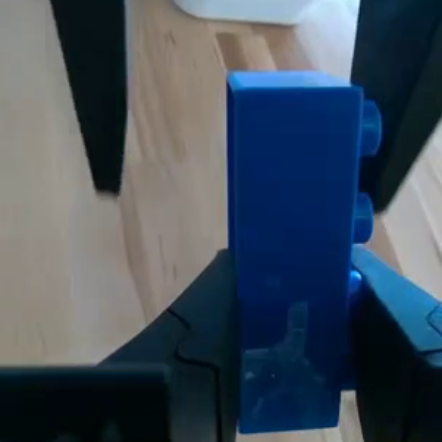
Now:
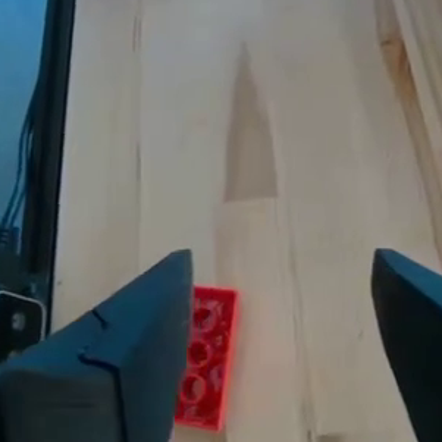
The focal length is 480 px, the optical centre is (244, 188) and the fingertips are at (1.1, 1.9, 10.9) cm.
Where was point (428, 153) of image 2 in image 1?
[125, 166]
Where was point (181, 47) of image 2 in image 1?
out of view
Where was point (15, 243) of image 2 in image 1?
out of view
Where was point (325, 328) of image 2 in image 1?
[2, 346]
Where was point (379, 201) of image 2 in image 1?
[72, 212]
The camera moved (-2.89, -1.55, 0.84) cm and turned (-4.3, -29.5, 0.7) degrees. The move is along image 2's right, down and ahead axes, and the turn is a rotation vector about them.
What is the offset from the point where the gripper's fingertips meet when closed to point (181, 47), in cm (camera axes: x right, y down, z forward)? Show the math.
In image 1: out of view, so can't triangulate
Depth: about 32.9 cm
Right of the camera = (x - centre x) * depth / focal length = (181 - 244) * 32.9 / 480 = -4.3 cm
Down from the camera = (y - centre y) * depth / focal length = (47 - 188) * 32.9 / 480 = -9.7 cm
From the fingertips = (right, down, depth) - fingertips = (-4.3, -9.7, 32.9) - (1.1, 1.9, 10.9) = (-5.4, -11.6, 22.0) cm
Would the fingertips close on that exact spot? no
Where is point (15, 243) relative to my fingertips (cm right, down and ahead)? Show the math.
In image 1: out of view, so can't triangulate
Depth: about 25.6 cm
Right of the camera = (x - centre x) * depth / focal length = (15 - 244) * 25.6 / 480 = -12.2 cm
Down from the camera = (y - centre y) * depth / focal length = (243 - 188) * 25.6 / 480 = 2.9 cm
From the fingertips = (right, down, depth) - fingertips = (-12.2, 2.9, 25.6) - (1.1, 1.9, 10.9) = (-13.3, 1.0, 14.7) cm
Would the fingertips close on that exact spot? no
